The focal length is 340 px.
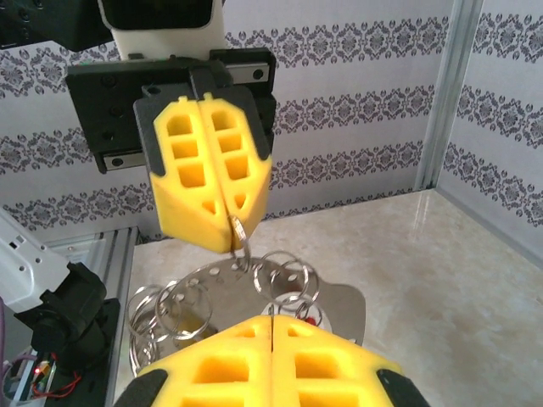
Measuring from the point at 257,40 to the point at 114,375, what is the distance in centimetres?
59.1

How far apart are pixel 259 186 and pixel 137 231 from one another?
677 mm

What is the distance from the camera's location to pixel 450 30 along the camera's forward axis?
68.6 centimetres

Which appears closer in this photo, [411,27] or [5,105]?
[5,105]

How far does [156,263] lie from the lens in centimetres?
64.1

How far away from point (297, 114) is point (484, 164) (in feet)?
1.36

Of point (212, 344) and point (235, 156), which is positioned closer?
point (212, 344)

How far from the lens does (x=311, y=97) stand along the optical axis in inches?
27.33

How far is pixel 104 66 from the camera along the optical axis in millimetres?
146

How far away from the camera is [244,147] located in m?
0.14

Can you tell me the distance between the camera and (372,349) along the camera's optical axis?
46.7cm

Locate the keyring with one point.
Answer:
(246,254)

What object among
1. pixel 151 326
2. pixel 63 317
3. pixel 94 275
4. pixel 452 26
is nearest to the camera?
pixel 151 326

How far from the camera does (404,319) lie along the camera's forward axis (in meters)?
0.51

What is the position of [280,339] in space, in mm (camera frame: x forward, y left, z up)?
(75, -2, -30)

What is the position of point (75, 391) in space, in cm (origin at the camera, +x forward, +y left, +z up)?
(43.0, 25.6, -24.0)

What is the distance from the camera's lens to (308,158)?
76.9cm

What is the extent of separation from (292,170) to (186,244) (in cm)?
29.0
